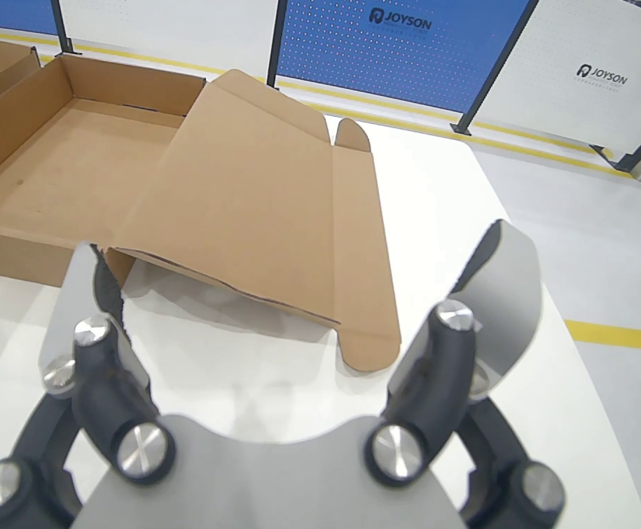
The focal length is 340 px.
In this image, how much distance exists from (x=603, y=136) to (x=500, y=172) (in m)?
1.100

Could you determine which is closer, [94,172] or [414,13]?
[94,172]

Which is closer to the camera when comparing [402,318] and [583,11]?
[402,318]

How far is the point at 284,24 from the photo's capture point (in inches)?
77.71

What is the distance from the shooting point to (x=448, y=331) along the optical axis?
83 millimetres

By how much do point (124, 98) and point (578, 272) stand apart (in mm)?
2023

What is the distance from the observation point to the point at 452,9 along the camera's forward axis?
1.924 meters

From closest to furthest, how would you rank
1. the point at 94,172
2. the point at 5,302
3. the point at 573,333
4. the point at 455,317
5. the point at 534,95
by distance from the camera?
the point at 455,317 < the point at 5,302 < the point at 94,172 < the point at 573,333 < the point at 534,95

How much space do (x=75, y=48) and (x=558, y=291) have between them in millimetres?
3260

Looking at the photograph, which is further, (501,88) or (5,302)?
(501,88)

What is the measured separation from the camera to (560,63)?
2.137 m

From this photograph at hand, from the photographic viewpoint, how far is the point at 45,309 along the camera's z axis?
0.261m

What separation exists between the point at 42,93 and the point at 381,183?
1.579 feet

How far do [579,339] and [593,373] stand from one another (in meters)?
0.146

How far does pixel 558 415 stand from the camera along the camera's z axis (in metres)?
0.335

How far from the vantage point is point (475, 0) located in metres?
1.881

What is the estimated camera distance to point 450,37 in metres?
2.051

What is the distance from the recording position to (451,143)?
0.601 m

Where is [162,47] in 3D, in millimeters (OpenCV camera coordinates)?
(-1080, -1505, 2042)

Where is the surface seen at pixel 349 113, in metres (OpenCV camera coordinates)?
(0.210, -1.037, 2.263)

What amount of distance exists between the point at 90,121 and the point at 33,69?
0.381ft

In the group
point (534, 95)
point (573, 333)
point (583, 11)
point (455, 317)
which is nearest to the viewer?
point (455, 317)

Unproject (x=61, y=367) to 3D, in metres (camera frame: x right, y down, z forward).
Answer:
(-0.063, 0.026, 0.076)
